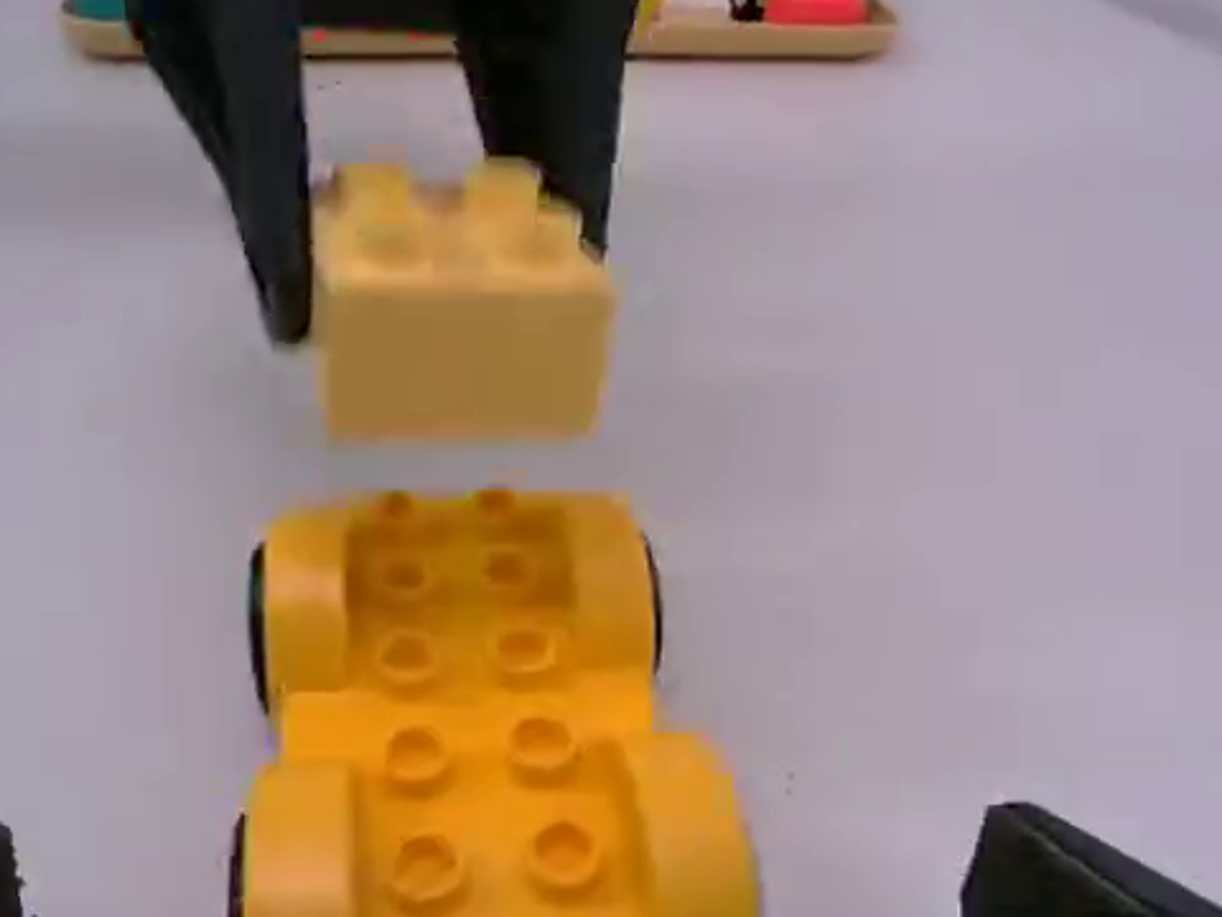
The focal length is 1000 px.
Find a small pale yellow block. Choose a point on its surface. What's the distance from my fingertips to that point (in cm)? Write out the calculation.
Where the fingertips would meet: at (499, 867), depth: about 9.5 cm
Small pale yellow block: at (464, 309), depth: about 10.7 cm
Ahead = object depth - fingertip depth = 10.7 - 9.5 = 1.2 cm
Right of the fingertips: about -0.4 cm
Down from the fingertips: about -5.5 cm
Total distance = sqrt(ahead^2 + right^2 + down^2) = sqrt(1.2^2 + (-0.4)^2 + (-5.5)^2) = 5.6 cm
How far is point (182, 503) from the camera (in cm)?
20.3
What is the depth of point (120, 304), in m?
0.27
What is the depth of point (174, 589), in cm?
18.4
